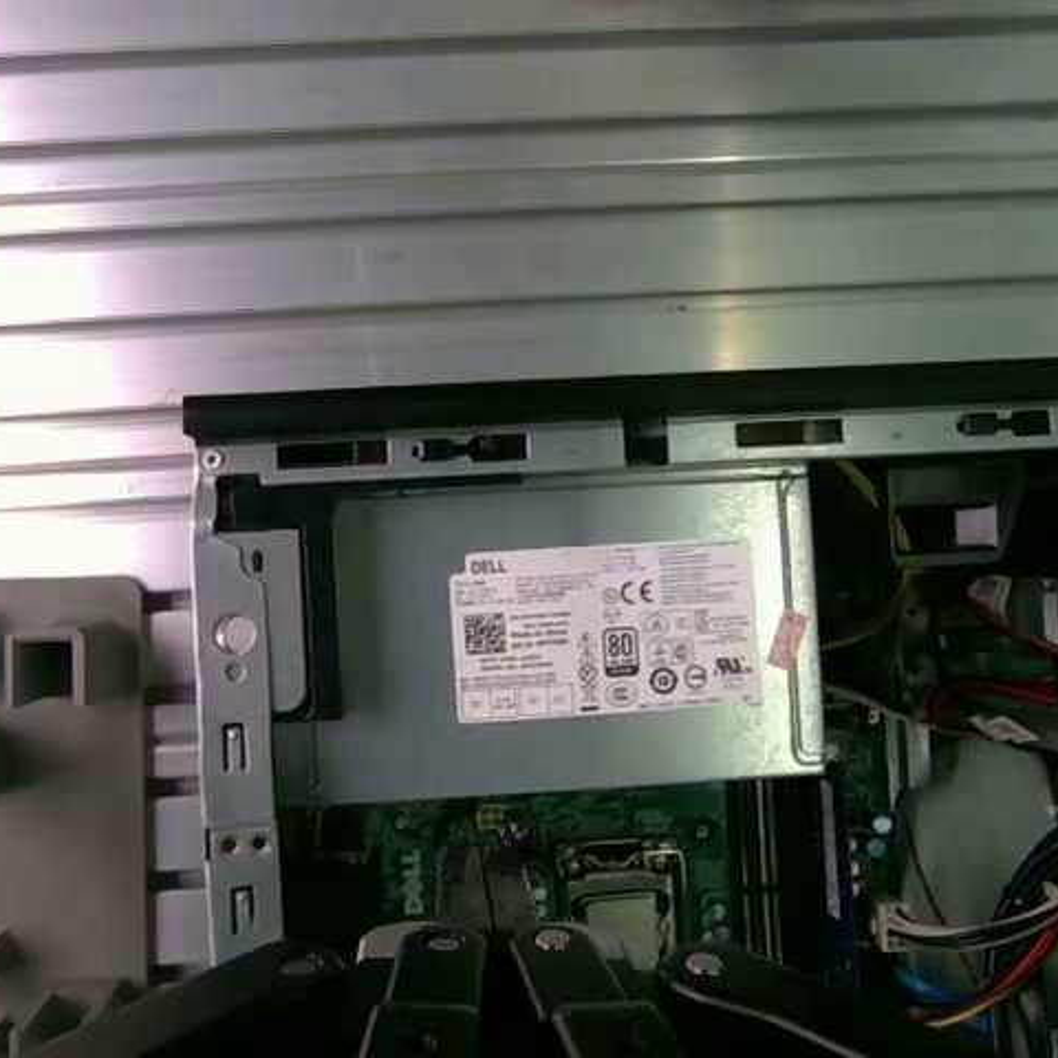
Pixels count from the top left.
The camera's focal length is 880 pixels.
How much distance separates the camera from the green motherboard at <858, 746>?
361 mm

